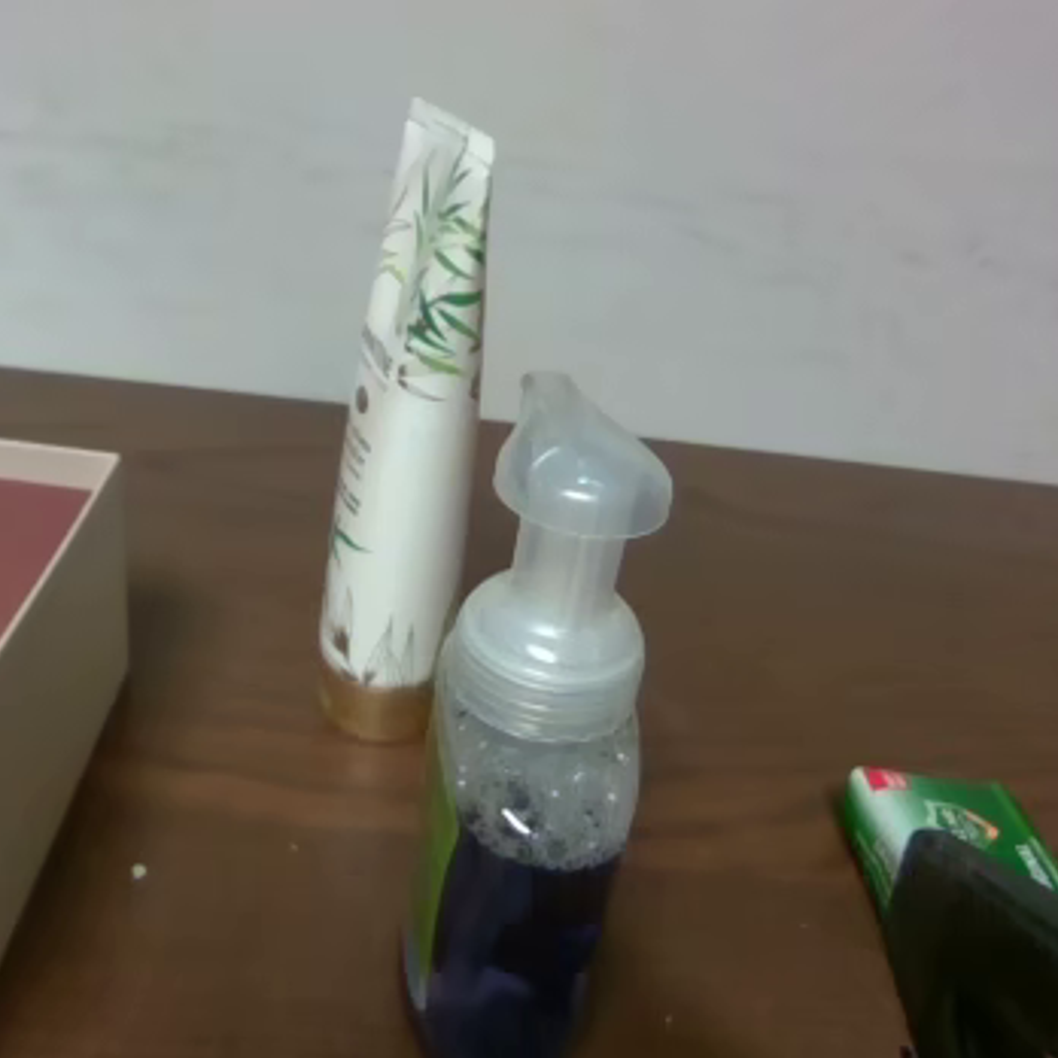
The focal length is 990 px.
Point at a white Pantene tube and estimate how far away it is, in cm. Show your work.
Location: (418, 384)
Endpoints: (350, 414), (474, 430)
Size in pixels = sqrt((474 - 350)^2 + (430 - 414)^2) = 125 px
Physical size: about 3.9 cm
Depth = focal length * physical size / size in pixels = 990 * 3.9 / 125 = 30.9 cm
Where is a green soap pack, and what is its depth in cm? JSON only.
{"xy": [898, 804], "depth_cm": 32.0}
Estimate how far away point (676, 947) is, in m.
0.297
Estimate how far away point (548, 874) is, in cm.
20.1
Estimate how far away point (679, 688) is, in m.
0.408
